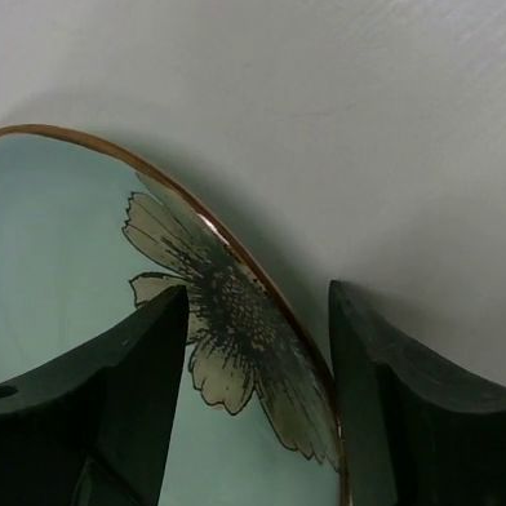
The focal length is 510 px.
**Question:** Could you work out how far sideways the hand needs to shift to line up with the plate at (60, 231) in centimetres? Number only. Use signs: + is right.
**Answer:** -7.2

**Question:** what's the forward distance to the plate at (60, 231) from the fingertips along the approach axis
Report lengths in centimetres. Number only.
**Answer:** 3.6

